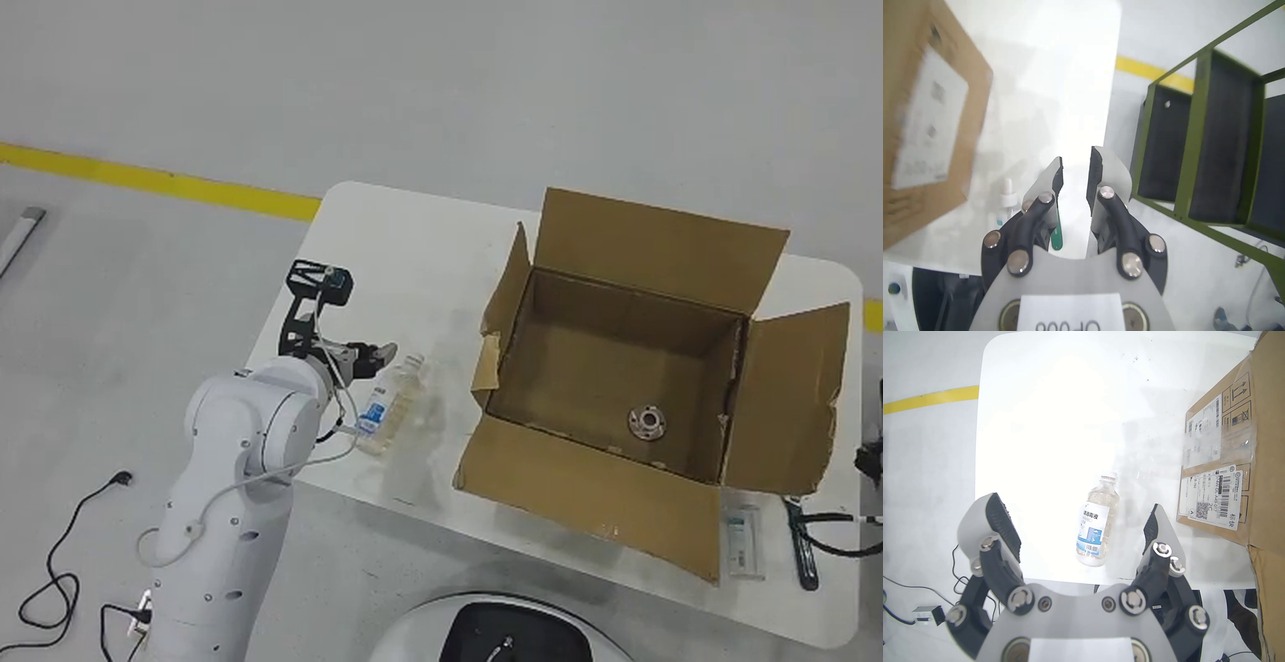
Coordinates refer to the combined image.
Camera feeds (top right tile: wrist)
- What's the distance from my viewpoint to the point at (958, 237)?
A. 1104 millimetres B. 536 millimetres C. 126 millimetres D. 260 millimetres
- D. 260 millimetres
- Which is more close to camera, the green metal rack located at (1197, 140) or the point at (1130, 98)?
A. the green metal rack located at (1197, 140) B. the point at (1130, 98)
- A. the green metal rack located at (1197, 140)
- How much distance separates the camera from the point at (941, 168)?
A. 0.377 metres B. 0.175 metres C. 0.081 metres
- B. 0.175 metres
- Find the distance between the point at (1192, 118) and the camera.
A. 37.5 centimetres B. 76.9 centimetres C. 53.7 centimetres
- C. 53.7 centimetres
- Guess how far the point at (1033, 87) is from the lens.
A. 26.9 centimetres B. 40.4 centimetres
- A. 26.9 centimetres
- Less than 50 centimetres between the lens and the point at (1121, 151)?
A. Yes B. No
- B. No
